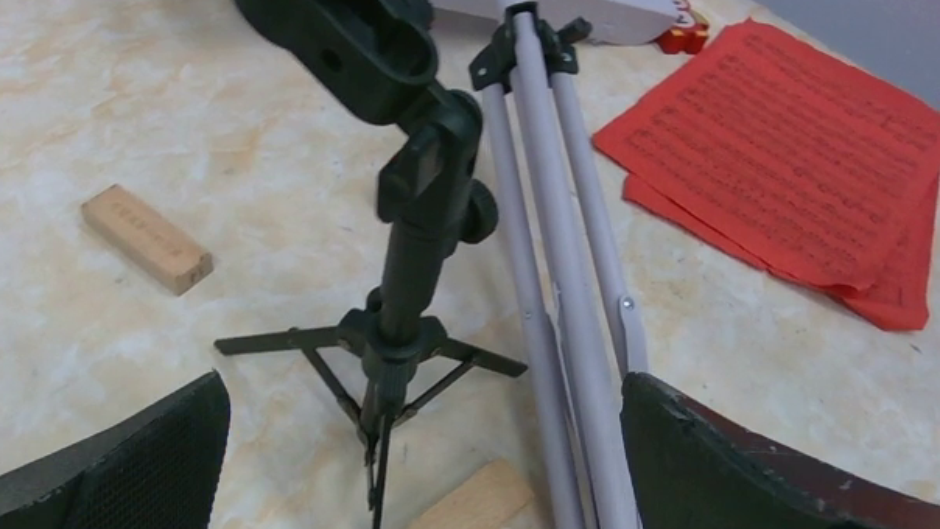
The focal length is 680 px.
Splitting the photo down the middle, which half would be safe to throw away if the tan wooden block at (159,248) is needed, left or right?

Right

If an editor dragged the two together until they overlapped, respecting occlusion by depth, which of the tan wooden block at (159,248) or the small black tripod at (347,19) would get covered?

The tan wooden block

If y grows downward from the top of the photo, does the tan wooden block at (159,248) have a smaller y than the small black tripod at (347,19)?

No

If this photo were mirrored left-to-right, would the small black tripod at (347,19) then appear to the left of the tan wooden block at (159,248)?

Yes

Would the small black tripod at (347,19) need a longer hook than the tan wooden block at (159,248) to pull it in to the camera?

No

